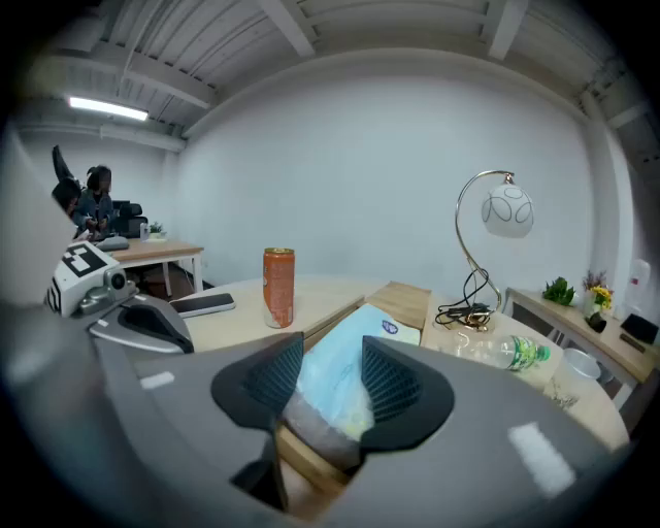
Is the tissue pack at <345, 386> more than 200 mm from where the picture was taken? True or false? false
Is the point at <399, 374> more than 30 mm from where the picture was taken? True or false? true
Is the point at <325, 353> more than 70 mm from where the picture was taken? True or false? true
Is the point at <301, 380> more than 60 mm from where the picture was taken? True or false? true
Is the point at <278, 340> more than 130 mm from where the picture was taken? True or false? false
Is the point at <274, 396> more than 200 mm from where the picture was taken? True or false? false
